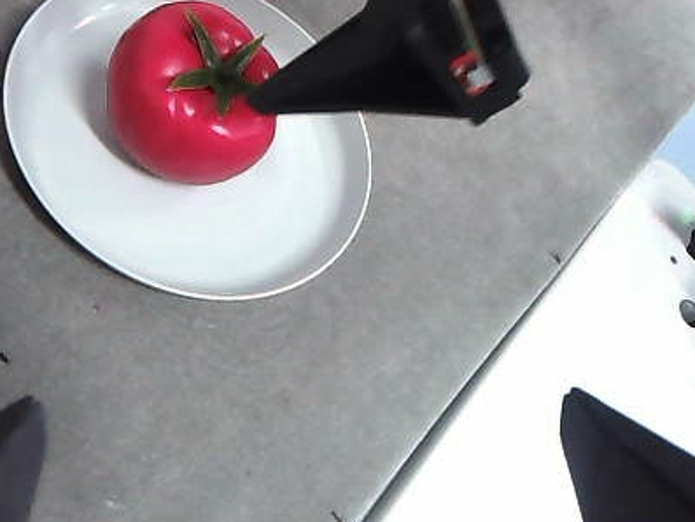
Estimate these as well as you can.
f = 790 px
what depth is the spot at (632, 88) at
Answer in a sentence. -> It's about 0.610 metres away.
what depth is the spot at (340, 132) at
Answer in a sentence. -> It's about 0.440 metres away.
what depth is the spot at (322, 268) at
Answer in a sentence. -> It's about 0.394 metres away.
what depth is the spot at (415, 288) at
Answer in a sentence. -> It's about 0.437 metres away.
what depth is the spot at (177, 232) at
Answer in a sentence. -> It's about 0.375 metres away.
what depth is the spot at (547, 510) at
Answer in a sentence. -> It's about 0.419 metres away.
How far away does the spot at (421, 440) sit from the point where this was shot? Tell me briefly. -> About 0.403 metres.
